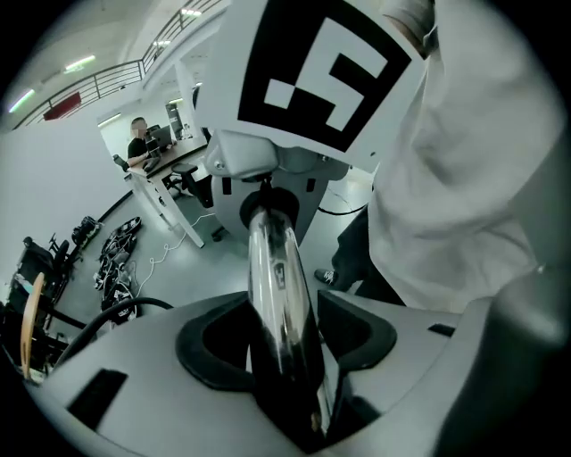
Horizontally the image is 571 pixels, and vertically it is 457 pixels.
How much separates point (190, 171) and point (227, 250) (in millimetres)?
721

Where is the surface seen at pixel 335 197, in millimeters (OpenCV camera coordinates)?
(619, -349, 1591)

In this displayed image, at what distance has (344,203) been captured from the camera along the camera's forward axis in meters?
1.510

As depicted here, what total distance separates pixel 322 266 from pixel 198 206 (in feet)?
5.291

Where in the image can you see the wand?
[278,294]

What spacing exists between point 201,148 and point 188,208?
3.435 feet

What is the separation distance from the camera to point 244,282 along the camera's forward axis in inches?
36.86

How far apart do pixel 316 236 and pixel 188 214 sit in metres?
1.519

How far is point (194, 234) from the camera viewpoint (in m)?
1.020

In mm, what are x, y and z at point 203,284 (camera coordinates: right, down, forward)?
(-629, 455, 913)

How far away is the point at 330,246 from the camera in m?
1.129

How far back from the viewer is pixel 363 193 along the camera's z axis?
77.04 inches

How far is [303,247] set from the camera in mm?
1126

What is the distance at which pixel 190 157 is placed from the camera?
75.0 centimetres

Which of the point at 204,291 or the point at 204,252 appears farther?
the point at 204,252

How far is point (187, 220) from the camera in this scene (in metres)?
1.407
